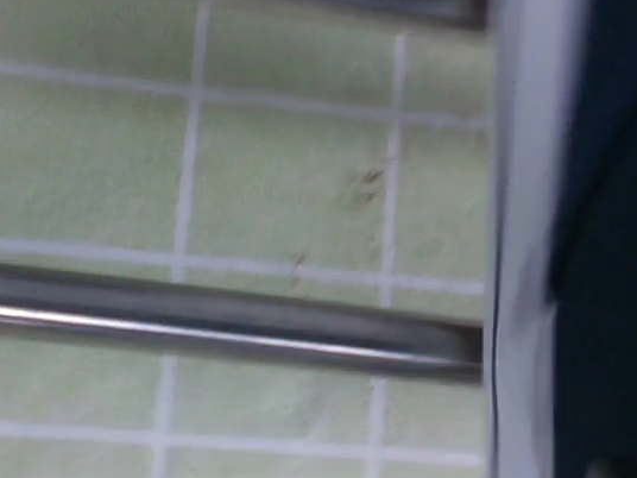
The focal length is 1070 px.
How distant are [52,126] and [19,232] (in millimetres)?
25

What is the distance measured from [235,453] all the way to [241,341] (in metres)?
0.076

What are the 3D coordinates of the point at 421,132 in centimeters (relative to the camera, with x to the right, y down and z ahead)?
(2.4, -2.5, 25.6)

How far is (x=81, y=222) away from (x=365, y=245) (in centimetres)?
6.4

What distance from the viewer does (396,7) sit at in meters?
0.188

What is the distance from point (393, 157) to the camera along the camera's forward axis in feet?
0.832

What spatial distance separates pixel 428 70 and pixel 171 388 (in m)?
0.098

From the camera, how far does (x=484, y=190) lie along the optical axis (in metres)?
0.256

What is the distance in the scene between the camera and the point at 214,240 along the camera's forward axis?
241 millimetres

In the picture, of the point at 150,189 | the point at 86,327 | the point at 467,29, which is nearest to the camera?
the point at 86,327

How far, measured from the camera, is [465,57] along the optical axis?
0.862ft

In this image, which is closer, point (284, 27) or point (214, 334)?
point (214, 334)

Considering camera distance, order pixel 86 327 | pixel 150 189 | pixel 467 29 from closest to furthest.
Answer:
pixel 86 327
pixel 467 29
pixel 150 189

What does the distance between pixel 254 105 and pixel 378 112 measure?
0.097 feet

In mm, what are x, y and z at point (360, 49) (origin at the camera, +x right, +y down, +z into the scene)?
(10, -45, 258)

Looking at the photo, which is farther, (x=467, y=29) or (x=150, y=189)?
(x=150, y=189)

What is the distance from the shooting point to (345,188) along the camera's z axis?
250 mm

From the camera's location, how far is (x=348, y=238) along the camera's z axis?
0.811 feet

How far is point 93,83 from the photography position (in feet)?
0.797

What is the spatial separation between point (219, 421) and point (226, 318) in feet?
0.250

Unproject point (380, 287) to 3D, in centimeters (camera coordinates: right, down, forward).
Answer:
(1.4, 1.1, 24.6)

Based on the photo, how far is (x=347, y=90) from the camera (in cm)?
25.5
